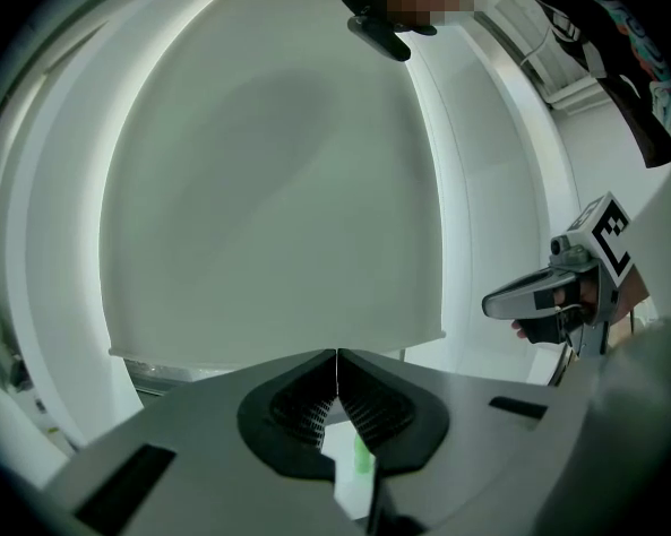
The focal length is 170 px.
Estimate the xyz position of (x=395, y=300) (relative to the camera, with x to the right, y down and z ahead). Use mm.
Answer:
(124, 67, 339)

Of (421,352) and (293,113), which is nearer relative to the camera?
(293,113)

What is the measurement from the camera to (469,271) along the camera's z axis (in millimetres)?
334

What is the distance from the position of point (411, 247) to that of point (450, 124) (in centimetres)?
33.6

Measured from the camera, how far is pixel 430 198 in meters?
0.356

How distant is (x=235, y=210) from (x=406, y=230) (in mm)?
333

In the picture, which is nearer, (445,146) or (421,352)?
(445,146)

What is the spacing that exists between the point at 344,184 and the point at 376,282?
0.654 ft

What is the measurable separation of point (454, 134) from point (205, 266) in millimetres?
606

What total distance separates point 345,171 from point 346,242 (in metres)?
0.144

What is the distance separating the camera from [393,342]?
1.138ft

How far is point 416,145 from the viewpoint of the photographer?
35.1 centimetres

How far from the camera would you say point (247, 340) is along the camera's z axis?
0.275 m

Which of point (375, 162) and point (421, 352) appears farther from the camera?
point (421, 352)

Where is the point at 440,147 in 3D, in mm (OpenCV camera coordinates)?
(266, -306, 340)

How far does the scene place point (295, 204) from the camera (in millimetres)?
291

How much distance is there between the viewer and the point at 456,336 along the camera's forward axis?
0.382 meters

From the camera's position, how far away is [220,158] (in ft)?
0.840

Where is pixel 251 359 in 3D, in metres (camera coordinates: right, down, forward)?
(-0.156, 0.170, 0.278)

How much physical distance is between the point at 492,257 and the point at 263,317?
0.469 metres

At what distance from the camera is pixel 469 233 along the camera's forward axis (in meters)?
0.321
